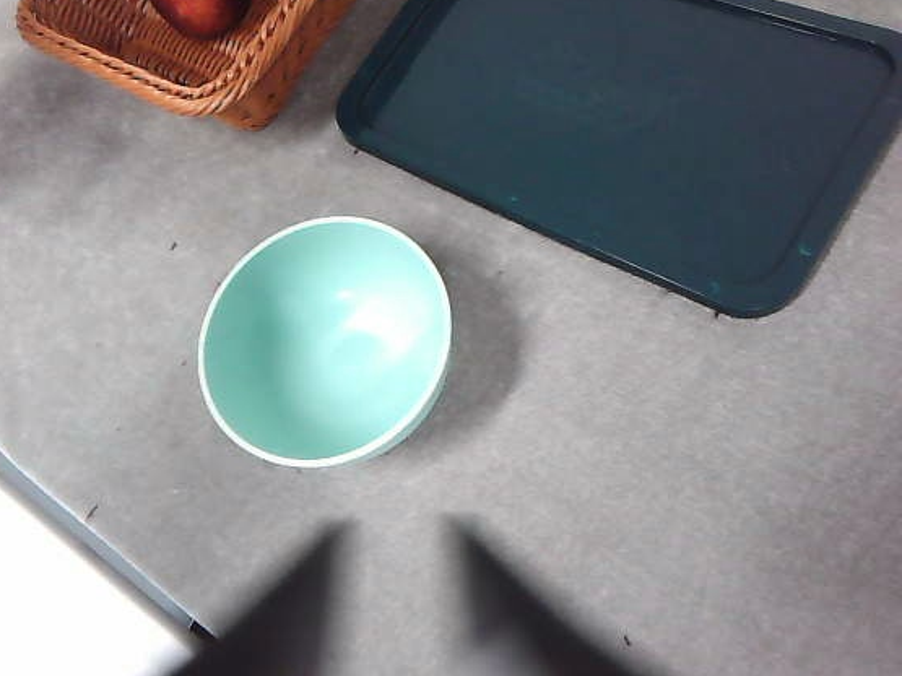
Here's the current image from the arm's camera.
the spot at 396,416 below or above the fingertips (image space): above
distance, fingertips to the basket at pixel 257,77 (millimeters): 328
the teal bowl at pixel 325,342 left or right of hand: left
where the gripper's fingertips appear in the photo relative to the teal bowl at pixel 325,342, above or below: below
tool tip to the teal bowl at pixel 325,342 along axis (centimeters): 25.6
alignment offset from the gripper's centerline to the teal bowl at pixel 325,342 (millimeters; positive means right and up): (-36, -55)
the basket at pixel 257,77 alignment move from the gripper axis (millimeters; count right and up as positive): (-72, 73)
